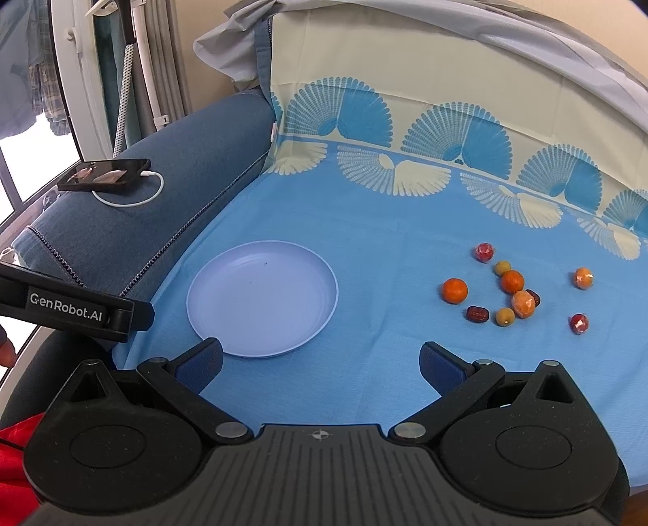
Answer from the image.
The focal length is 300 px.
the spot at (427, 397) distance to camera (inches): 11.8
Euclidean distance the spot at (226, 60) to the spot at (87, 348) (inches): 29.5
camera proximity the spot at (390, 387) vs the spot at (547, 298): spot at (390, 387)
the spot at (302, 283) to the spot at (427, 397) straight line (inches): 8.7
depth reading for the spot at (333, 279) (inches): 15.7
